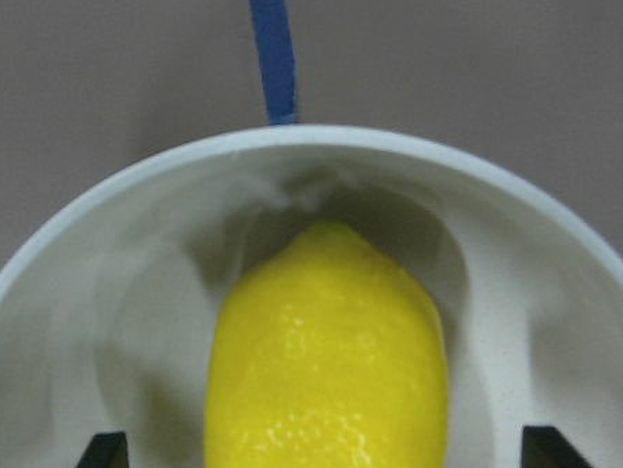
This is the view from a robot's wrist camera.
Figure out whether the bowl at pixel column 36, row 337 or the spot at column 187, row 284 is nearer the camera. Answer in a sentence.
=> Between the spot at column 187, row 284 and the bowl at pixel column 36, row 337, the one more in the foreground is the bowl at pixel column 36, row 337.
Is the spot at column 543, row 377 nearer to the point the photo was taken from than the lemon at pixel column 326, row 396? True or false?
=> False.
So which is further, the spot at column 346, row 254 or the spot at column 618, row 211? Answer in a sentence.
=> Out of the spot at column 346, row 254 and the spot at column 618, row 211, the one further from the camera is the spot at column 618, row 211.
